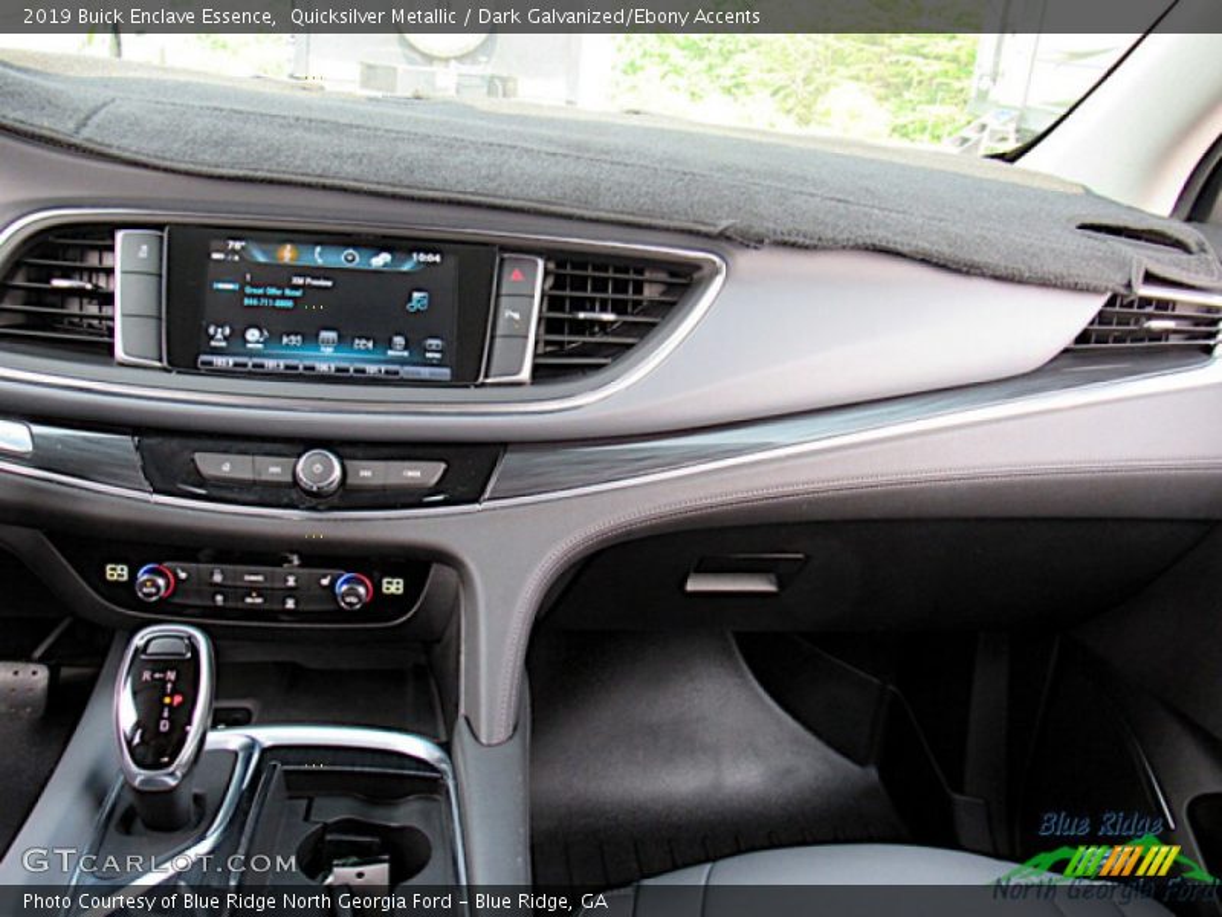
[request] Is the gear shift lever at (164, 720) more than 0.033 metres wide, edge to edge? Return a boolean.
[reply] true
[request] distance camera the gray dashboard trim at (781, 436)
In meters, please. No need to be exact. Number only.
[reply] 1.07
[request] Give me the longest visible dimension of the climate control panel at (252, 586). In meters, please. No need to be exact. Number only.
[reply] 0.23
[request] how long is the infotainment touchscreen at (326, 306) actually, not in the image
In meters, please. No need to be exact. Number only.
[reply] 0.19
